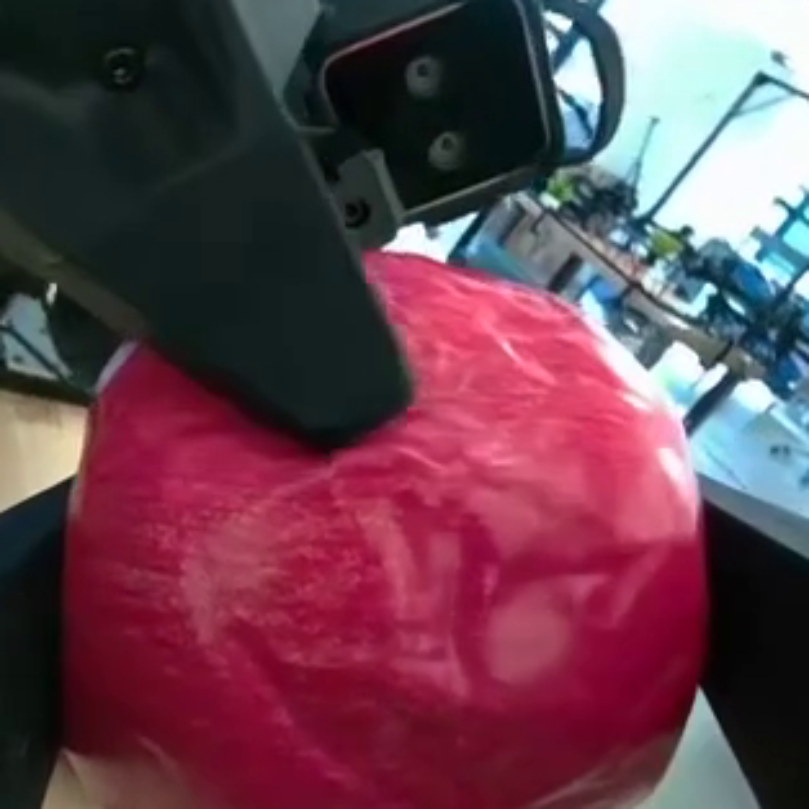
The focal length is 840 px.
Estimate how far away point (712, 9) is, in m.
4.36
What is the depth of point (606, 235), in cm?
388.4
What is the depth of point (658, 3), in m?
4.46
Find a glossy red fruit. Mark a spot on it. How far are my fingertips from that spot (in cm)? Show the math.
Where the fingertips would meet: pixel (403, 512), depth ≈ 10.9 cm
Glossy red fruit: pixel (390, 622), depth ≈ 7.4 cm
Ahead = object depth - fingertip depth = 7.4 - 10.9 = -3.5 cm
Right of the fingertips ≈ -0.4 cm
Down from the fingertips ≈ 0.4 cm
Distance = √(ahead² + right² + down²) = √((-3.5)² + (-0.4)² + 0.4²) = 3.5 cm
